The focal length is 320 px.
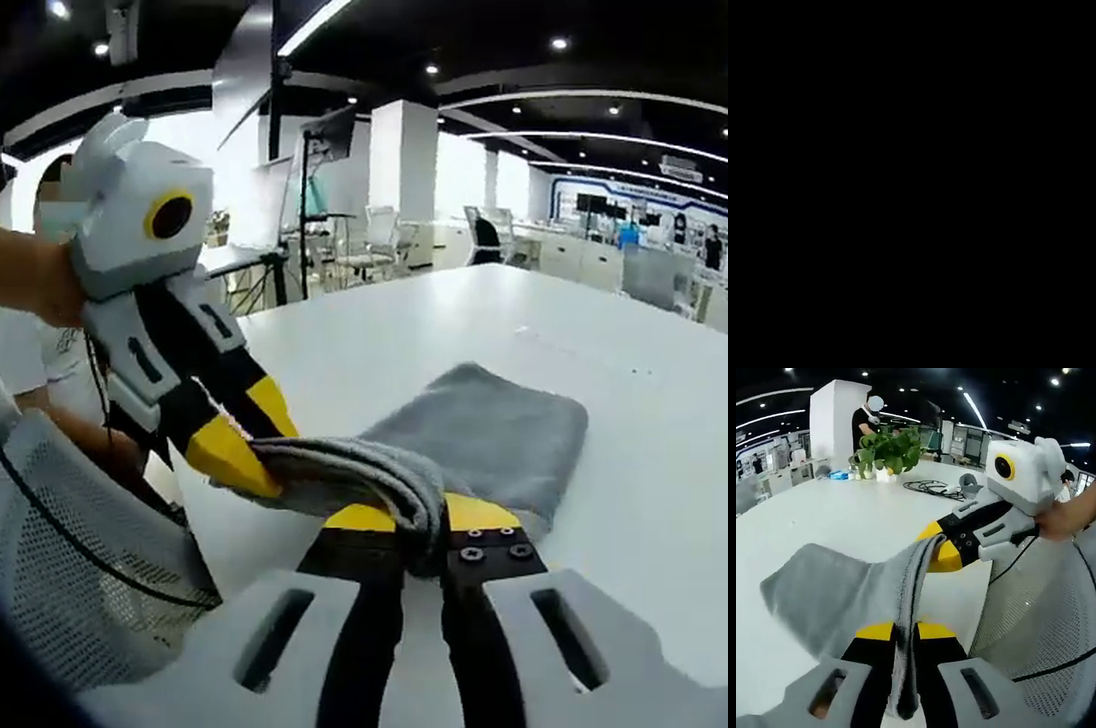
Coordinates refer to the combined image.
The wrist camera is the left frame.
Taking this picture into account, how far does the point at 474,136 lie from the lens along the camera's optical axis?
15.702 ft

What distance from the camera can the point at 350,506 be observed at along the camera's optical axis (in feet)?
0.326

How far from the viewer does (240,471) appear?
0.459ft

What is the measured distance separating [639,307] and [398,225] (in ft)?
9.832

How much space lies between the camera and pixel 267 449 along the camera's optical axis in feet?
0.484

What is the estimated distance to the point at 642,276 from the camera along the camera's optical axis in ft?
5.228

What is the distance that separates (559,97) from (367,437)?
5360mm

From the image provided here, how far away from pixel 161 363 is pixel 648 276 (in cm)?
263.7

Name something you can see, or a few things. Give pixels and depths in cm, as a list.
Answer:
- towel [500,432]: 31.4 cm
- table [671,395]: 31.8 cm

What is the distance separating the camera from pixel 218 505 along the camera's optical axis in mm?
250

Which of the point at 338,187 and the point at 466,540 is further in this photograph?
the point at 338,187

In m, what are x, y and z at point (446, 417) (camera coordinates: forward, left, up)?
(0.344, -0.091, -0.060)

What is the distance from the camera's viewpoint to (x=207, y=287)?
183mm

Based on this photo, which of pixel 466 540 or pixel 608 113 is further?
pixel 608 113

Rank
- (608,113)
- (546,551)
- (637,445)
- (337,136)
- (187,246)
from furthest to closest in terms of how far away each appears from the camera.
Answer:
(608,113) > (337,136) > (637,445) > (546,551) > (187,246)

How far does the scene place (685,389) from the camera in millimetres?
321

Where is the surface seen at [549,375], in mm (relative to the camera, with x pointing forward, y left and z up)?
(408, -267, -18)

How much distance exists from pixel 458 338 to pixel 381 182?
4681mm
